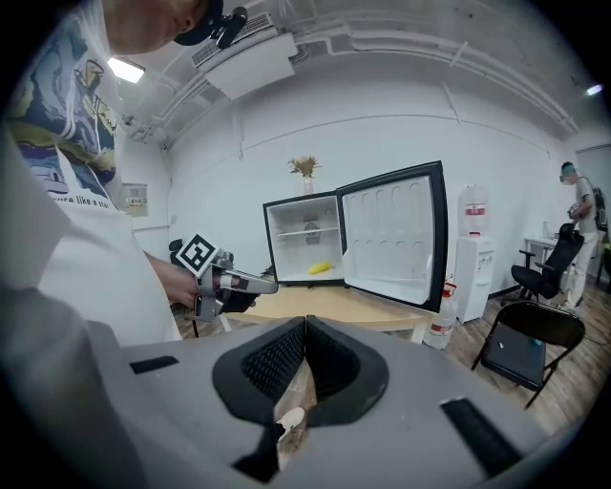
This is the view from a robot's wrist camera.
Q: In terms of distance to the camera, which is greater: the spot at pixel [312, 200] or the spot at pixel [278, 221]? Reply in plain English.
A: Of the spot at pixel [312, 200] and the spot at pixel [278, 221], the one with the larger depth is the spot at pixel [278, 221].
Q: How far is the corn at [320, 267] from where the picture was taken? Reply in plain English.
A: Seen from the camera, the corn at [320, 267] lies at a depth of 816 millimeters.
Q: How far would I have to move to get from the spot at pixel [328, 153] to the corn at [320, 267] in a straight line? Reply in plain English.
A: The real-world distance between the spot at pixel [328, 153] and the corn at [320, 267] is approximately 1125 millimeters.
Q: Would you say the spot at pixel [263, 308] is behind the spot at pixel [351, 138], depth-wise, from the camera's view?
A: no
Q: What's the camera's distance to the spot at pixel [300, 262]? Reply in plain English.
A: From the viewpoint of this photo, the spot at pixel [300, 262] is 950 millimeters away.
Q: What's the camera depth reading for the spot at pixel [328, 153]? Reply in plain English.
A: The spot at pixel [328, 153] lies at roughly 1251 millimeters from the camera.
